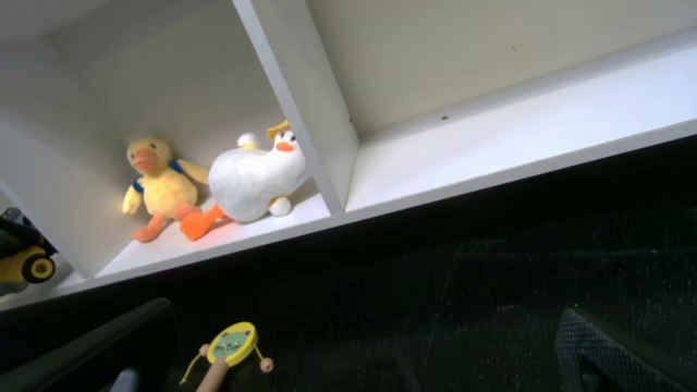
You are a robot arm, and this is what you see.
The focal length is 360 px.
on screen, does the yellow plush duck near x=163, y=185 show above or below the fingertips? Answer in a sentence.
In the picture, the yellow plush duck near x=163, y=185 is above the fingertips.
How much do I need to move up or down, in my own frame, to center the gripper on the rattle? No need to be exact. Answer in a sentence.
In the end effector frame, the vertical misalignment between the approach axis and the rattle is 21 cm down.
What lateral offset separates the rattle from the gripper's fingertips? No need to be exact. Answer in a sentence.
Measured sideways from the fingers, the position of the rattle is 11 cm left.
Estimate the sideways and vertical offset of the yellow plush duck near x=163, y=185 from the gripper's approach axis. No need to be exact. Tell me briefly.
Go 24 cm left and 12 cm down.
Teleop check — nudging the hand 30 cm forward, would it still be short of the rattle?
No.
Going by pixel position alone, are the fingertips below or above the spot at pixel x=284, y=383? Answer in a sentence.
The fingertips appear above the spot at pixel x=284, y=383 in the photo.
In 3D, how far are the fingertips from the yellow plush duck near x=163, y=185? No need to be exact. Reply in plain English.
Straight-line range from the fingertips to the yellow plush duck near x=163, y=185: 42 cm.
